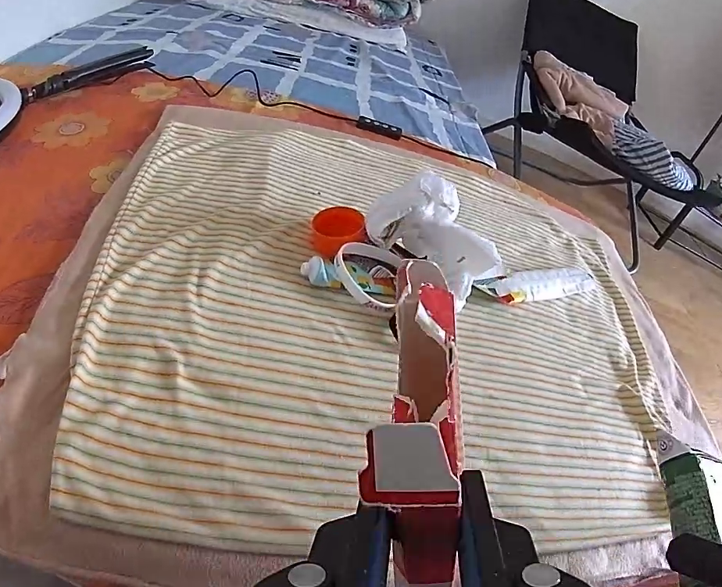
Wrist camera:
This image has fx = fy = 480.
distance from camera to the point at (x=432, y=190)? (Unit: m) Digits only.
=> 0.372
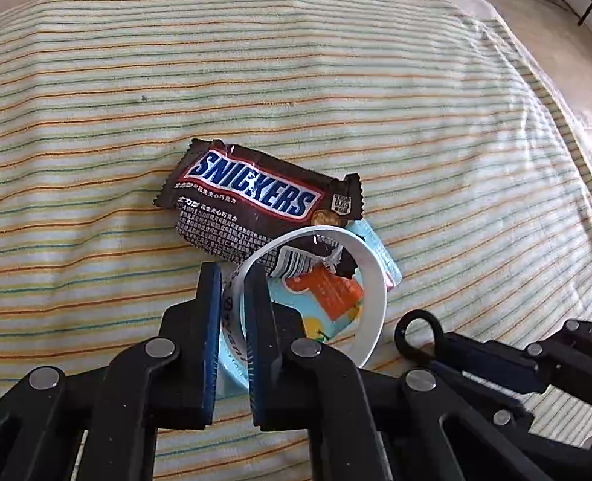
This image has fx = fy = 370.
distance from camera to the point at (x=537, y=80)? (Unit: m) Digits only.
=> 0.325
